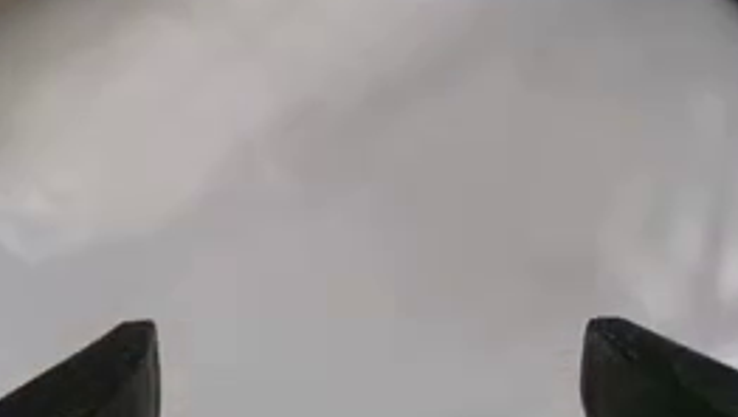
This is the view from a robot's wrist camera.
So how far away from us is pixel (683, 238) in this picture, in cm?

roughly 53 cm

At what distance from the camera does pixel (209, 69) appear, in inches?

roughly 14 in

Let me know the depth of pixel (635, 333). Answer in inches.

roughly 4 in

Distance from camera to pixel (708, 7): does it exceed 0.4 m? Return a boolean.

true

